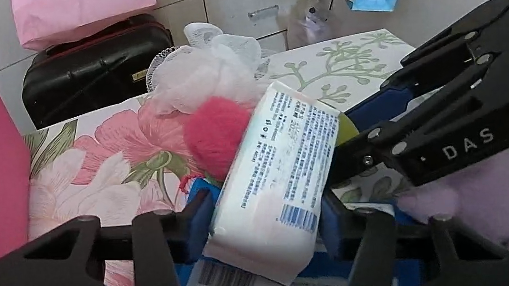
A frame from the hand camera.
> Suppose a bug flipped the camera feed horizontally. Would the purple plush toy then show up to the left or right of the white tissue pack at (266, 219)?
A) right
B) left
B
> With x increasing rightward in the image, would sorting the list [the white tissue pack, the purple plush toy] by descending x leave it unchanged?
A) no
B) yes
A
